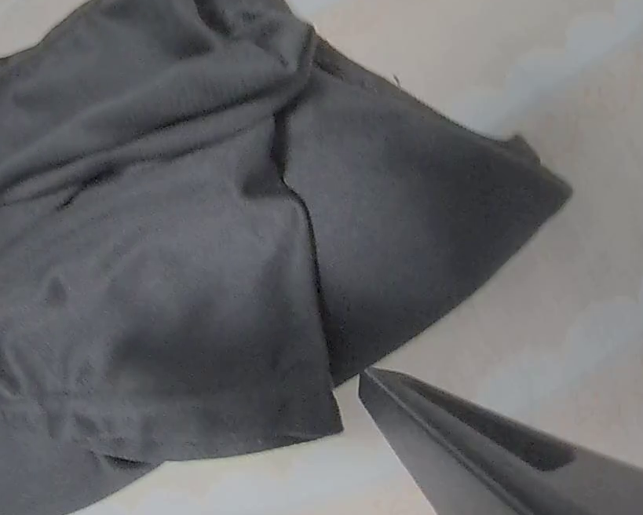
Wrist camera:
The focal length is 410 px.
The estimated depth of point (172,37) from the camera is 13 cm.
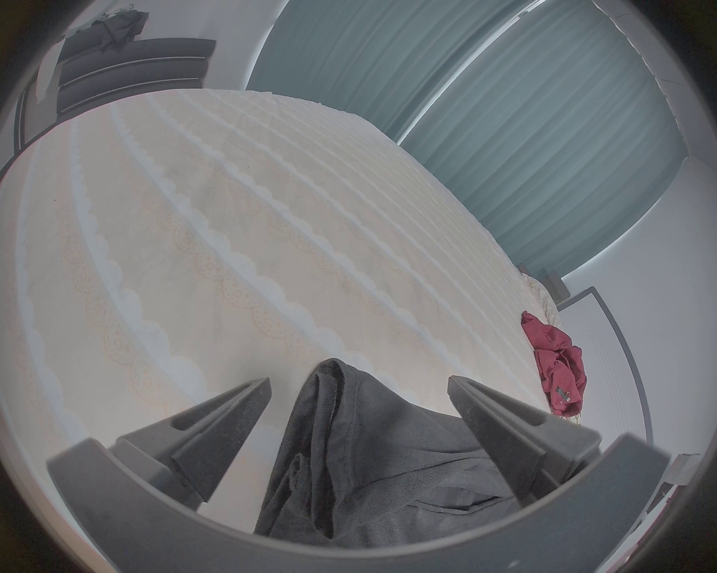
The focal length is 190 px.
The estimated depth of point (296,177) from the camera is 23 cm.
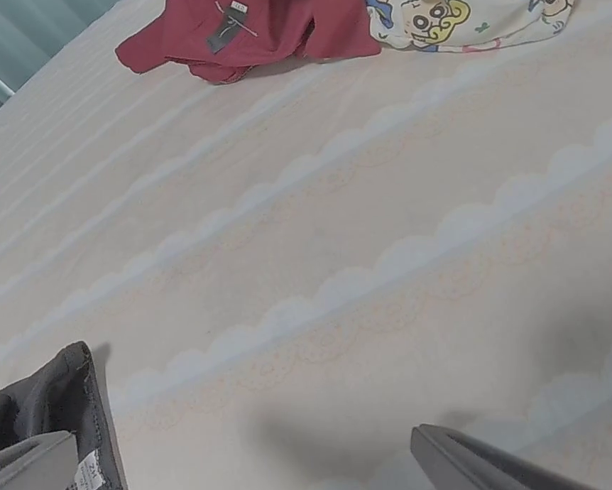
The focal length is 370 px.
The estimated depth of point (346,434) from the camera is 13 cm.
